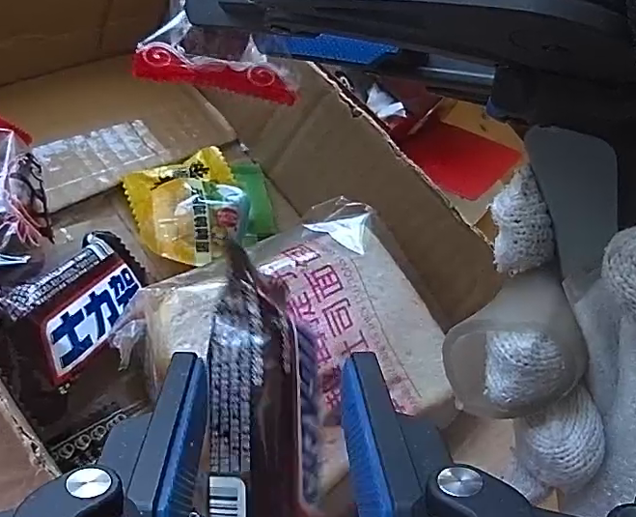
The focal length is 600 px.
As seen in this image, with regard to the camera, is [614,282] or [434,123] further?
[434,123]

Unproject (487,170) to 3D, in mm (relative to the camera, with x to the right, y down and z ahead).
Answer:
(225, -113, 756)

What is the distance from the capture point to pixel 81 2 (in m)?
0.24

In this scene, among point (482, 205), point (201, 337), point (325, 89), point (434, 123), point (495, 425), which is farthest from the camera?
point (434, 123)

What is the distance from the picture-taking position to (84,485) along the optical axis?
0.255ft

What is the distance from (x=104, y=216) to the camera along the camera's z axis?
23.1 cm

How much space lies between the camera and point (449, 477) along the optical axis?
8.3 centimetres

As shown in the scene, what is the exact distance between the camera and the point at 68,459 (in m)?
0.17

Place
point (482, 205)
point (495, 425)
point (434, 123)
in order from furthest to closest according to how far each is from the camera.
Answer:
point (434, 123) > point (482, 205) > point (495, 425)

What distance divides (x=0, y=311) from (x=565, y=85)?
15.6 centimetres

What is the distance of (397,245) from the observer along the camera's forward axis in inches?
9.17

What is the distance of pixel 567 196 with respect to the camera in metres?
0.12

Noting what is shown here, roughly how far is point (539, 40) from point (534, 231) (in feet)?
0.16

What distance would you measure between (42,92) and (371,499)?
243 mm

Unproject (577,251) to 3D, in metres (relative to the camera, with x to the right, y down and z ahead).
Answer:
(0.058, -0.001, 0.123)

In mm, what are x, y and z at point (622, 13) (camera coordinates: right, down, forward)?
(50, -38, 81)

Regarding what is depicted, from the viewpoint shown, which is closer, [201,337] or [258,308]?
[258,308]

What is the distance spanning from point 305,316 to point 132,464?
4.20 inches

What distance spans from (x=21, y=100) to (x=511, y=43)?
0.23m

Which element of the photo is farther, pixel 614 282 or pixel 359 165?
pixel 359 165

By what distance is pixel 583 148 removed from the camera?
120mm

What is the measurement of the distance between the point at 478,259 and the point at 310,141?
0.296 ft

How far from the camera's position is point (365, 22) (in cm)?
11.2
